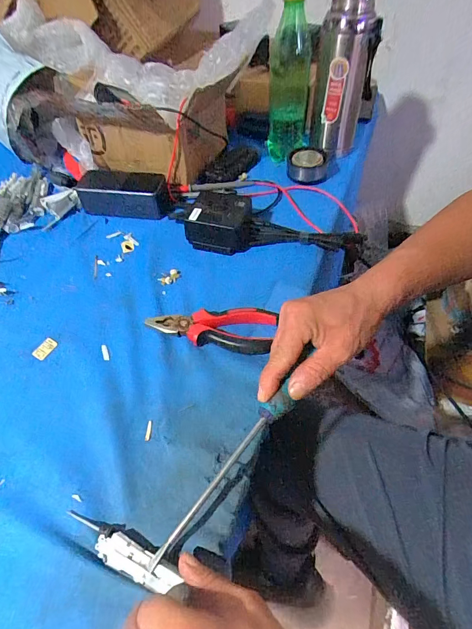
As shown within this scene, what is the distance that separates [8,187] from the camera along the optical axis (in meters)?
0.593

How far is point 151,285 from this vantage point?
1.573 feet

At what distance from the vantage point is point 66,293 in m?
0.474

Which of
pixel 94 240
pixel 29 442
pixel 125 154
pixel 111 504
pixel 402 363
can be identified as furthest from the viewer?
pixel 402 363

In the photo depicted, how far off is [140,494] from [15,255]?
387 mm

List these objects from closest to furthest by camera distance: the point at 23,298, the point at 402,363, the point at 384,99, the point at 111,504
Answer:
1. the point at 111,504
2. the point at 23,298
3. the point at 384,99
4. the point at 402,363

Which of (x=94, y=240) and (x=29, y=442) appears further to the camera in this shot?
(x=94, y=240)

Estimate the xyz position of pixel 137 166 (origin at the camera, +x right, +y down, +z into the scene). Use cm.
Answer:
(-16.2, -24.4, 60.5)

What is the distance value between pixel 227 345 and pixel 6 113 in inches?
20.53

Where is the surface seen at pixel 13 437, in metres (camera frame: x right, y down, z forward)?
(-0.219, 0.121, 0.360)

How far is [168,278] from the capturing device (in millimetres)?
475

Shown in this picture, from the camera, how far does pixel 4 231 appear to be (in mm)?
553

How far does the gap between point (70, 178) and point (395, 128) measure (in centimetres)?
76.7

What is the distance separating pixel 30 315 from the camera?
452mm

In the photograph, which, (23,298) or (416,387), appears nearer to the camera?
(23,298)

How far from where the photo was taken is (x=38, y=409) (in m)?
0.379

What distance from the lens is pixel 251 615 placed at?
238mm

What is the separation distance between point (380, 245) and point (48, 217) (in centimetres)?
82.6

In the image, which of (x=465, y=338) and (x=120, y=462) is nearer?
(x=120, y=462)

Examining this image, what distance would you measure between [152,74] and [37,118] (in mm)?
208

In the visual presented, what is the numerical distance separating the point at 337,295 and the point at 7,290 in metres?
0.413

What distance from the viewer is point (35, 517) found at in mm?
309

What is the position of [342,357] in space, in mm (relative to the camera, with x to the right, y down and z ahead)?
(90, 36, 311)
